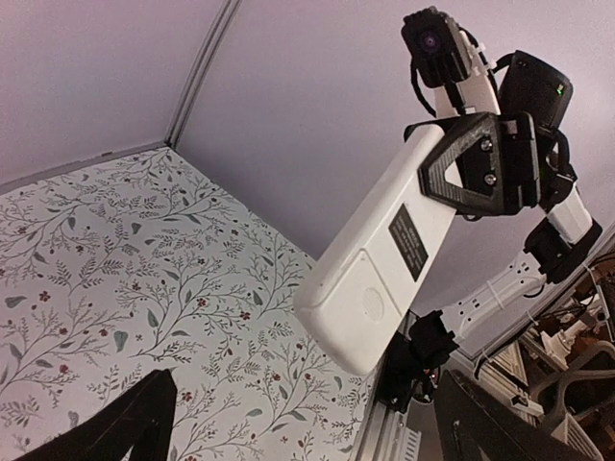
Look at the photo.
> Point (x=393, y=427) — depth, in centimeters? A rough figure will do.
47 centimeters.
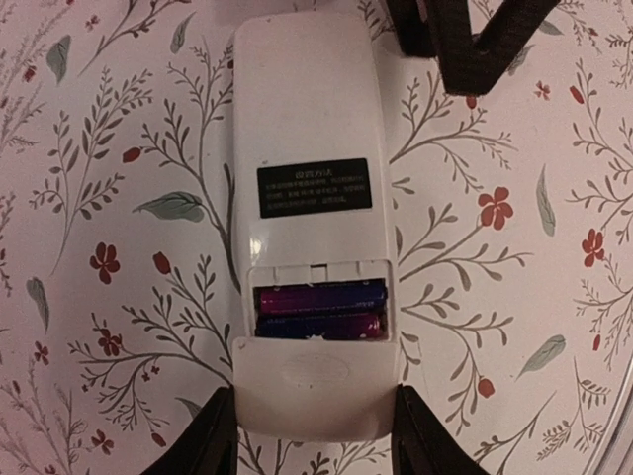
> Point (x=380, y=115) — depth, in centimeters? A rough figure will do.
11 centimeters.
